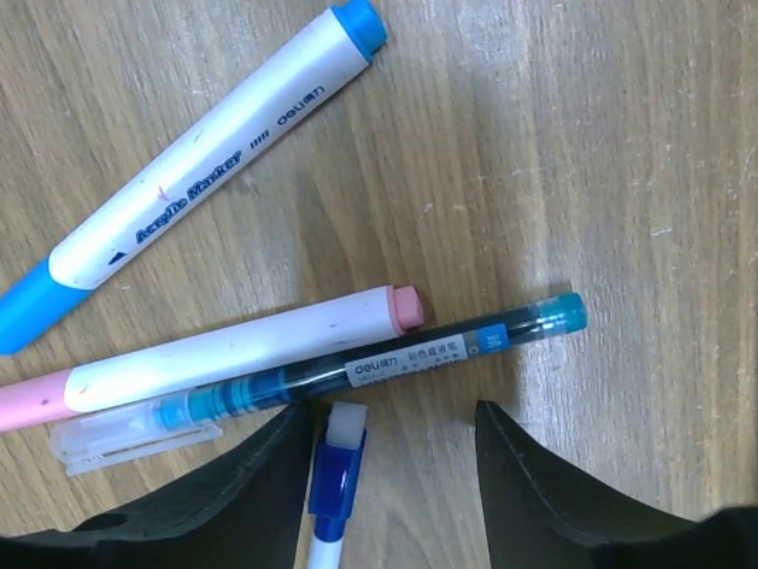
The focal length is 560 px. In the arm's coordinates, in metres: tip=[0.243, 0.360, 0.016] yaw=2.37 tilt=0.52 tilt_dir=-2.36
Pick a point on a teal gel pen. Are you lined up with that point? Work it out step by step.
Teal gel pen: pixel (383, 369)
Spot straight below the gripper: (391, 408)
Gap right in the image ~ -0.001 m
Gap up in the image ~ 0.016 m
Image right, in the arm's axes = (cos(yaw), sin(yaw)) = (cos(2.37), sin(2.37)) = (-0.717, 0.697)
Image up, in the arm's axes = (-sin(yaw), cos(yaw)) = (-0.697, -0.717)
Move = gap right * image right + gap up * image up = -0.001 * (-0.717, 0.697) + 0.016 * (-0.697, -0.717) = (-0.010, -0.012) m
New position = tip + move = (0.243, 0.360) + (-0.010, -0.012) = (0.233, 0.348) m
Distance to move = sqrt((-0.010)**2 + (-0.012)**2) = 0.016 m
Lined up (within 0.02 m)? 0.016 < 0.02, so yes
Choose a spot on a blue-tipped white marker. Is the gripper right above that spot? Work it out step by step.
Blue-tipped white marker: pixel (185, 183)
Spot straight below the gripper: (391, 408)
Gap right in the image ~ -0.043 m
Gap up in the image ~ 0.061 m
Image right, in the arm's axes = (cos(yaw), sin(yaw)) = (cos(2.37), sin(2.37)) = (-0.717, 0.697)
Image up, in the arm's axes = (-sin(yaw), cos(yaw)) = (-0.697, -0.717)
Move = gap right * image right + gap up * image up = -0.043 * (-0.717, 0.697) + 0.061 * (-0.697, -0.717) = (-0.012, -0.074) m
New position = tip + move = (0.243, 0.360) + (-0.012, -0.074) = (0.231, 0.286) m
Distance to move = sqrt((-0.012)**2 + (-0.074)**2) = 0.075 m
Lined up (within 0.02 m)? 0.075 >= 0.02, so no
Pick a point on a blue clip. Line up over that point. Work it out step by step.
Blue clip: pixel (332, 494)
Spot straight below the gripper: (391, 408)
Gap right in the image ~ -0.015 m
Gap up in the image ~ -0.017 m
Image right, in the arm's axes = (cos(yaw), sin(yaw)) = (cos(2.37), sin(2.37)) = (-0.717, 0.697)
Image up, in the arm's axes = (-sin(yaw), cos(yaw)) = (-0.697, -0.717)
Move = gap right * image right + gap up * image up = -0.015 * (-0.717, 0.697) + (-0.017) * (-0.697, -0.717) = (0.023, 0.002) m
New position = tip + move = (0.243, 0.360) + (0.023, 0.002) = (0.266, 0.362) m
Distance to move = sqrt(0.023**2 + 0.002**2) = 0.023 m
Already lined up (within 0.02 m)? 0.023 >= 0.02, so no
